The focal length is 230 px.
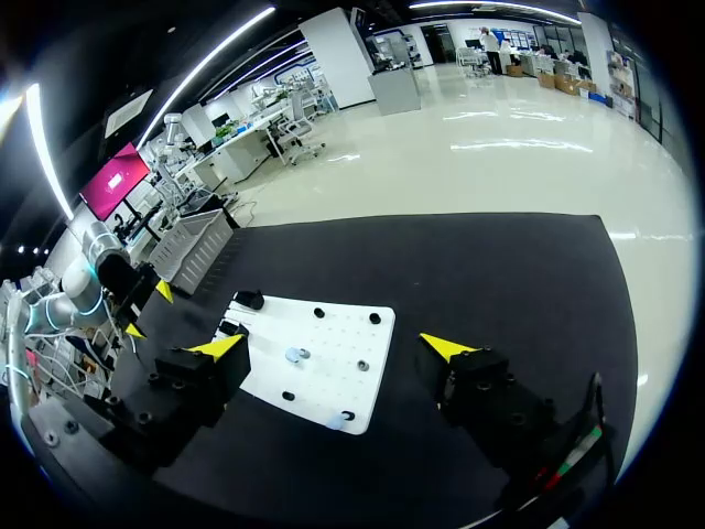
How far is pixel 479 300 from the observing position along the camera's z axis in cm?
24.3

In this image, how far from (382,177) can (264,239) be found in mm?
1696

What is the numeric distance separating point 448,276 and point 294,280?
0.797 ft

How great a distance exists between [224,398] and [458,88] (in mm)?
5220

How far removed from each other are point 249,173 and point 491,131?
370.2 centimetres

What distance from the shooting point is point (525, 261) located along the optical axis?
0.242m

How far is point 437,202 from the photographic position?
1500 millimetres

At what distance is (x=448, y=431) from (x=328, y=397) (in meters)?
0.140

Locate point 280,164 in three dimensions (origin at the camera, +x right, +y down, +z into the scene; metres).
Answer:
(-0.923, -1.452, 3.368)

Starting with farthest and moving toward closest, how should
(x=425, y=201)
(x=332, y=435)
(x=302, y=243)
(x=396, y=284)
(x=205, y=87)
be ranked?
(x=205, y=87) → (x=425, y=201) → (x=302, y=243) → (x=396, y=284) → (x=332, y=435)

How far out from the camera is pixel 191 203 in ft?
7.285

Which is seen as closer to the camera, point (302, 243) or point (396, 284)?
point (396, 284)

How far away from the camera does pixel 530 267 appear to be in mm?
234

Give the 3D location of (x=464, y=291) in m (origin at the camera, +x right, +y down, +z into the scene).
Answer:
(0.156, 0.042, 0.259)

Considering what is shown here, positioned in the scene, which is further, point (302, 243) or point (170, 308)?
point (170, 308)

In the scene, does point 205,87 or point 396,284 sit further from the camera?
point 205,87

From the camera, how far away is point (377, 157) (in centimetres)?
229.3

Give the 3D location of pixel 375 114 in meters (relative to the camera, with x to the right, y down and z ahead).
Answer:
(0.629, -2.537, 3.528)

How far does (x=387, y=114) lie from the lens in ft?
10.662

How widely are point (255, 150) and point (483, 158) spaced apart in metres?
3.608

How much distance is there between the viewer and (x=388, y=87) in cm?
288.4

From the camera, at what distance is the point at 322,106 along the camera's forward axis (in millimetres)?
4678

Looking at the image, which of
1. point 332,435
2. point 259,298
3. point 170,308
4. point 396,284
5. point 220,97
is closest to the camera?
point 332,435
